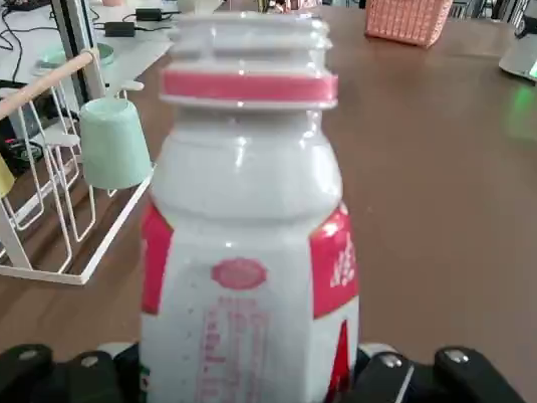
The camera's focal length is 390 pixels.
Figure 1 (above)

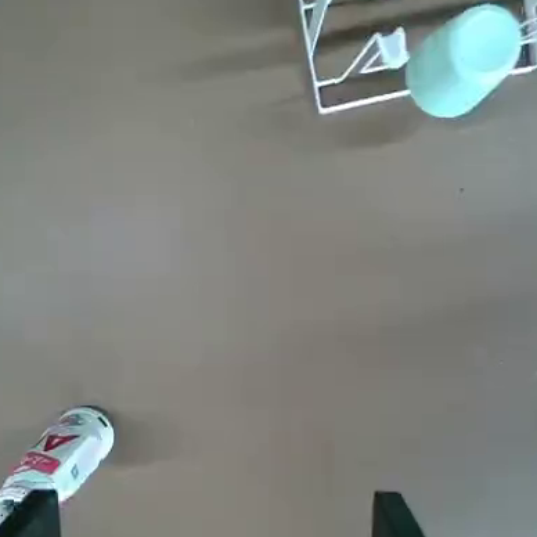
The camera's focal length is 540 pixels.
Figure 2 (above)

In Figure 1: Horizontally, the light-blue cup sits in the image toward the left.
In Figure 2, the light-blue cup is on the right.
